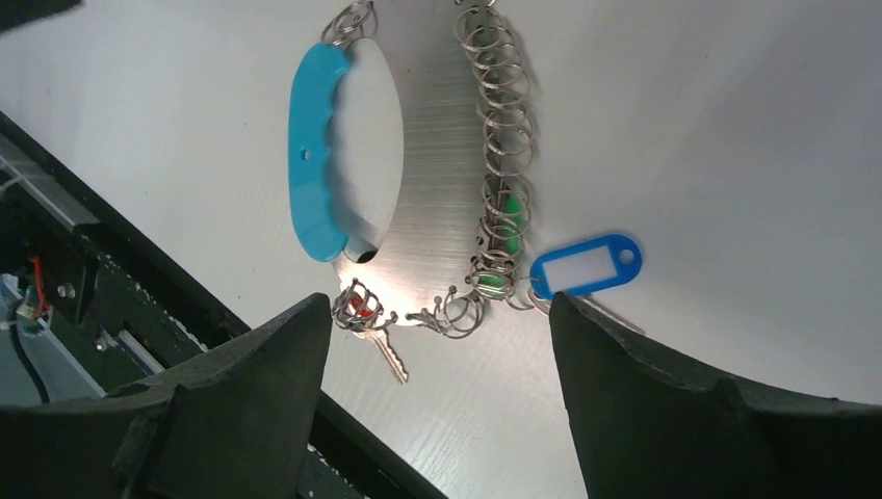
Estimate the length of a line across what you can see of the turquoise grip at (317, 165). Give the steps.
Actual size: about 11.4 cm
Edge pixels: (317, 260), (319, 44)
Size in pixels = sqrt((319 - 317)^2 + (260 - 44)^2) = 216 px
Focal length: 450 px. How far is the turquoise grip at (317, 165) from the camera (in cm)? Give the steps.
Distance from the camera = focal length * actual size / size in pixels = 450 * 11.4 / 216 = 23.8 cm
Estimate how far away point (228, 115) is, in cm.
28.0
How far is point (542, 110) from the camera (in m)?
0.196
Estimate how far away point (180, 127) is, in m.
0.301
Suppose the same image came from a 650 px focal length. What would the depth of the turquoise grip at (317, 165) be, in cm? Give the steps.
Distance from the camera = focal length * actual size / size in pixels = 650 * 11.4 / 216 = 34.3 cm
